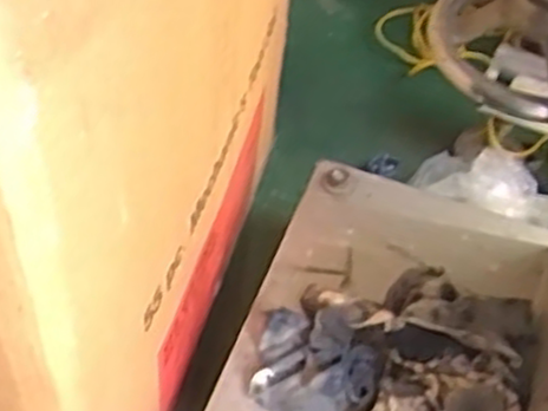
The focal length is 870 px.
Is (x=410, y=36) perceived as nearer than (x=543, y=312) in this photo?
No

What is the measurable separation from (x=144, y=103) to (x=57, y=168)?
3.38 inches

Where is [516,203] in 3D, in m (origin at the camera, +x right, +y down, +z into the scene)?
(0.234, -0.002, 0.845)

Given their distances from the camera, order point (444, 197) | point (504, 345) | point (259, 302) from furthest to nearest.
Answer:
point (444, 197)
point (259, 302)
point (504, 345)

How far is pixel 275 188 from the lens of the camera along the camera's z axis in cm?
98.3

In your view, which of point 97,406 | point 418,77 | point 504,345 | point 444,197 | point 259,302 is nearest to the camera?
point 97,406

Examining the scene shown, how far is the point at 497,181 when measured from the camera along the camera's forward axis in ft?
2.836

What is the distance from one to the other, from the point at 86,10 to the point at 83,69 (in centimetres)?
2.3

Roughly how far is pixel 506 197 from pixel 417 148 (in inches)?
7.65

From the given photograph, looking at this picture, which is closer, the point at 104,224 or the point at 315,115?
the point at 104,224

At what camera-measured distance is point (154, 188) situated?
0.473 m

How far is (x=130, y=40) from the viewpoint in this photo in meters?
0.375

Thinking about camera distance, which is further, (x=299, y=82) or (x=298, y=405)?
(x=299, y=82)

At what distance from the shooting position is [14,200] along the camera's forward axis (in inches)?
12.64

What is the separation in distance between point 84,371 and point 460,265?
15.28 inches

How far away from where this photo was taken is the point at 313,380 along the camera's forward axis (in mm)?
648

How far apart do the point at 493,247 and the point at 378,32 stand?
0.463 meters

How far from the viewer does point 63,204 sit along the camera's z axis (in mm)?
357

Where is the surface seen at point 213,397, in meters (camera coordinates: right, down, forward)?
(-0.047, 0.150, 0.677)

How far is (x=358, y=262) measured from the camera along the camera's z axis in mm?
760

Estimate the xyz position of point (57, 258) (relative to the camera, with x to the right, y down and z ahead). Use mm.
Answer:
(-92, 22, 370)

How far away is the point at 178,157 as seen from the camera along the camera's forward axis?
50.7 centimetres

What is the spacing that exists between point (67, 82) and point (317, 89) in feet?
2.591
